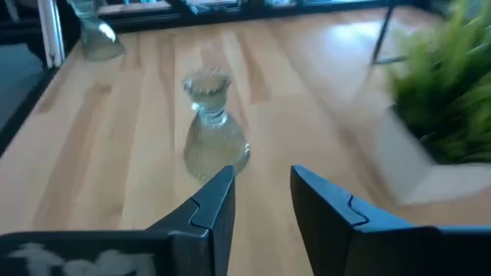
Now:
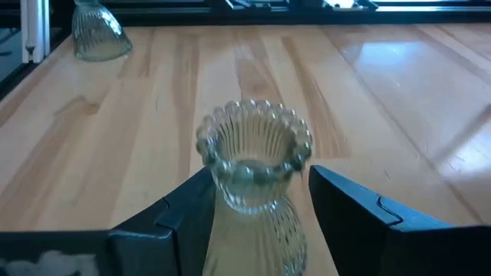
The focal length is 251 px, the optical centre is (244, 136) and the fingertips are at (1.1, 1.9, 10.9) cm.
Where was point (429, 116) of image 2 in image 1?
[333, 79]
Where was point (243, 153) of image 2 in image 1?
[203, 86]
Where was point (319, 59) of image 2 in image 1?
[261, 45]
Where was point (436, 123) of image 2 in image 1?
[336, 83]
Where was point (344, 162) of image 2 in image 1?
[266, 104]
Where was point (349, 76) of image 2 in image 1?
[281, 55]
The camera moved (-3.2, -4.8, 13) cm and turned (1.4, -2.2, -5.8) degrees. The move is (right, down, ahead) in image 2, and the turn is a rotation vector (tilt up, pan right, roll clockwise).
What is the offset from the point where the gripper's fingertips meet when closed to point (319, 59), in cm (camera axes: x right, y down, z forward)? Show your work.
Match in image 1: (261, 45)
Lens distortion: small
With the camera's turn undone = (261, 45) rotated by (-1.4, 2.2, 5.8) degrees = (279, 54)
Parallax in x = 279 − 319 = -40 px
Pixels from centre = 279 − 244 = 35 px
Depth = (focal length × move right − pixels from centre × move ahead) / parallax = (251 × (-3.2) − 35 × 13) / (-40) = (-803.2 − 455) / (-40) = -1258.2 / (-40) = 31.5 cm
Right of the camera = (x − centre x) × depth / focal length = (319 − 244) × 31.5 / 251 = 9.4 cm
Down from the camera = (y − centre y) × depth / focal length = (59 − 136) × 31.5 / 251 = -9.7 cm
From the fingertips = (right, down, depth) − fingertips = (9.4, -9.7, 31.5) − (1.1, 1.9, 10.9) = (8.3, -11.6, 20.6) cm
Between the fingers? no
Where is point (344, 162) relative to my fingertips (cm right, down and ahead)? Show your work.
Match in image 1: (266, 104)
Lens distortion: small
With the camera's turn undone = (266, 104) rotated by (-1.4, 2.2, 5.8) degrees = (278, 113)
Parallax in x = 278 − 344 = -66 px
Pixels from centre = 278 − 244 = 34 px
Depth = (focal length × move right − pixels from centre × move ahead) / parallax = (251 × (-3.2) − 34 × 13) / (-66) = (-803.2 − 442) / (-66) = -1245.2 / (-66) = 18.9 cm
Right of the camera = (x − centre x) × depth / focal length = (344 − 244) × 18.9 / 251 = 7.5 cm
Down from the camera = (y − centre y) × depth / focal length = (162 − 136) × 18.9 / 251 = 2.0 cm
From the fingertips = (right, down, depth) − fingertips = (7.5, 2.0, 18.9) − (1.1, 1.9, 10.9) = (6.4, 0.1, 8.0) cm
Between the fingers? no
